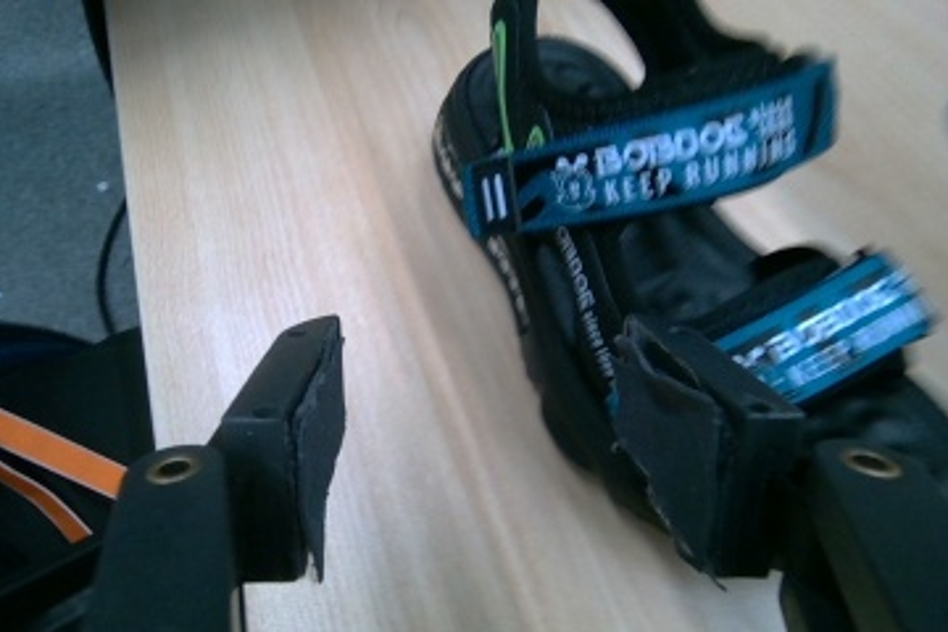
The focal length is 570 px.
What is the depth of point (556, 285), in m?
0.154
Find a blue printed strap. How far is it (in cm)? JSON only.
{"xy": [657, 164], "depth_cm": 13.1}
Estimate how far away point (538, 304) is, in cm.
15.8
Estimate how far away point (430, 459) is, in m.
0.167
